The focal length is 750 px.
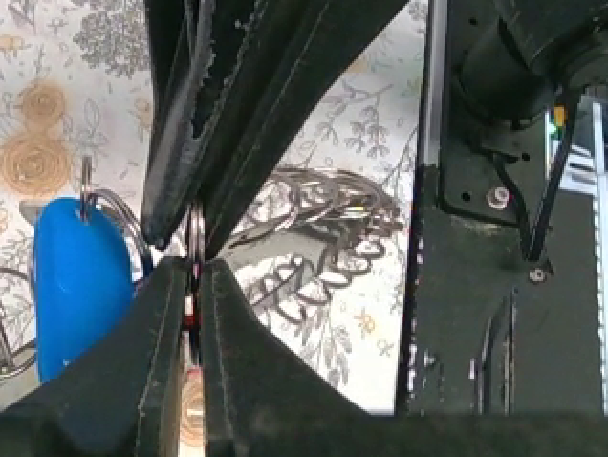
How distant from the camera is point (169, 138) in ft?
0.428

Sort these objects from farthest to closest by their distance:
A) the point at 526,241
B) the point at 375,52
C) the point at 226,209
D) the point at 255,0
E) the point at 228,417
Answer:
1. the point at 375,52
2. the point at 526,241
3. the point at 226,209
4. the point at 255,0
5. the point at 228,417

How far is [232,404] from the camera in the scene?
0.257ft

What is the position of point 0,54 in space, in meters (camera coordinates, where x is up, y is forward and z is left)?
(0.111, 0.448, 0.193)

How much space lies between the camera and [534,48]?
419mm

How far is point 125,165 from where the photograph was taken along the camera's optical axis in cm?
44.5

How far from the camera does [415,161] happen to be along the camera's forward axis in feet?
1.658

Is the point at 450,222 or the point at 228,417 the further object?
the point at 450,222

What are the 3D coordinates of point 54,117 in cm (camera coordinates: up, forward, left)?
(6.8, 44.3, 15.4)

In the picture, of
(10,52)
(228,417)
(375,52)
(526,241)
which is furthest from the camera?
(375,52)

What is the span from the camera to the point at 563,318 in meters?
0.484

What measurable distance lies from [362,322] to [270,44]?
34.4cm

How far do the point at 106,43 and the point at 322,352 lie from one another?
240 mm

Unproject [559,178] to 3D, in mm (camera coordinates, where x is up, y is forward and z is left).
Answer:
(32, 480, -156)

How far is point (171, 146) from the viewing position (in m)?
0.127

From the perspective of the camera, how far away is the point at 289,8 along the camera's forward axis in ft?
0.381

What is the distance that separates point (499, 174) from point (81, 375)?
0.446m

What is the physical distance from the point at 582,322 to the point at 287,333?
18.6 centimetres

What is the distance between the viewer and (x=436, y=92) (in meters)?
0.522

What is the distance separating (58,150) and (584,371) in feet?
1.126

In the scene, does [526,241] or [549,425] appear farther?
[526,241]

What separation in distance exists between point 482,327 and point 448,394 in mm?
48

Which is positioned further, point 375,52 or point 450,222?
point 375,52
